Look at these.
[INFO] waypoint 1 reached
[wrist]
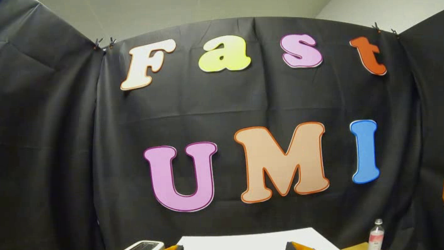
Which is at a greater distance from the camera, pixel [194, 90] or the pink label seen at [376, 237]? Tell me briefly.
It would be pixel [194, 90].
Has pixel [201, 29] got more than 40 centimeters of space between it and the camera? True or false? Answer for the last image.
true
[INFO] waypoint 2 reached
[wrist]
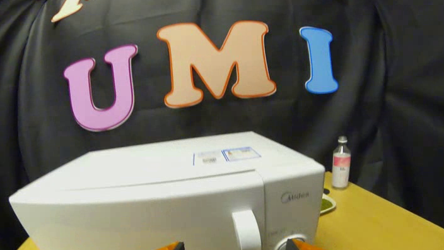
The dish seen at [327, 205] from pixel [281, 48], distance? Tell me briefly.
It comes to 56.7 centimeters.
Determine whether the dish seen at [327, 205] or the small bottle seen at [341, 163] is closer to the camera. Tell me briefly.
Looks like the dish.
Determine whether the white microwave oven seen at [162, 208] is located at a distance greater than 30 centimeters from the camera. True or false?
false
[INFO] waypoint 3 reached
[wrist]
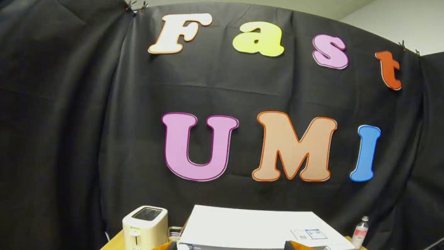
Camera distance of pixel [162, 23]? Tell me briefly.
Maybe 86.2 centimeters.
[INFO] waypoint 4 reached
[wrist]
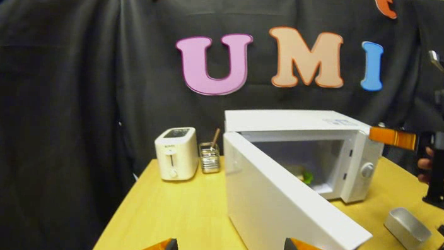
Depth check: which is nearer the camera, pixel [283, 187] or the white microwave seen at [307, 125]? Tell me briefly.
That would be pixel [283, 187].
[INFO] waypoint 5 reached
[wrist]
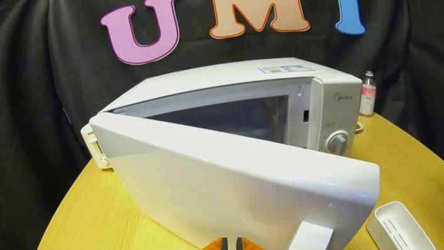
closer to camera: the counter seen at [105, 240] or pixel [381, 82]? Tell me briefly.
It looks like the counter seen at [105, 240] is nearer.
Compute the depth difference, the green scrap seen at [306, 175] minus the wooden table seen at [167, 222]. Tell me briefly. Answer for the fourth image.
8.0 centimeters behind.
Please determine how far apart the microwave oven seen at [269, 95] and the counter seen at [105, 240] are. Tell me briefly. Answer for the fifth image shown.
Just about 42.1 centimeters.
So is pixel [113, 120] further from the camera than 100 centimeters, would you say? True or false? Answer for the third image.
false
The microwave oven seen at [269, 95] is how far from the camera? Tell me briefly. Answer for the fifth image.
Roughly 27.0 centimeters.
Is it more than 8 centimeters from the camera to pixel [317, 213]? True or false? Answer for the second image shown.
true
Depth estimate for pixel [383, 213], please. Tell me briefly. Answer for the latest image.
23.3 centimeters.
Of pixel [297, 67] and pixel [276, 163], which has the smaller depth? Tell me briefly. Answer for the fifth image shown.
Should be pixel [276, 163].
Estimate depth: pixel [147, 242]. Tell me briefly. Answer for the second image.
15.7 centimeters, roughly.
